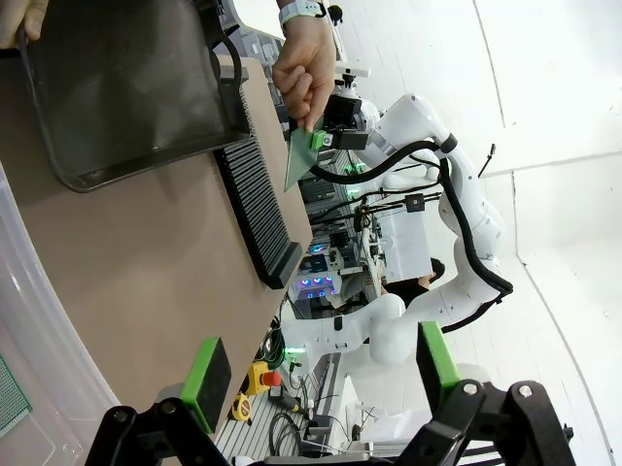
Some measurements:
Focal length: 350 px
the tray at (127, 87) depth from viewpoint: 16.4 inches
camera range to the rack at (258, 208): 29.8 inches
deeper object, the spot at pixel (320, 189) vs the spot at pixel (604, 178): The spot at pixel (604, 178)
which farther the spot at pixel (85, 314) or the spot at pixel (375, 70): The spot at pixel (375, 70)
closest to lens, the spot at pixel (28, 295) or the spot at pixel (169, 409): The spot at pixel (169, 409)
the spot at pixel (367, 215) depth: 113.3 inches
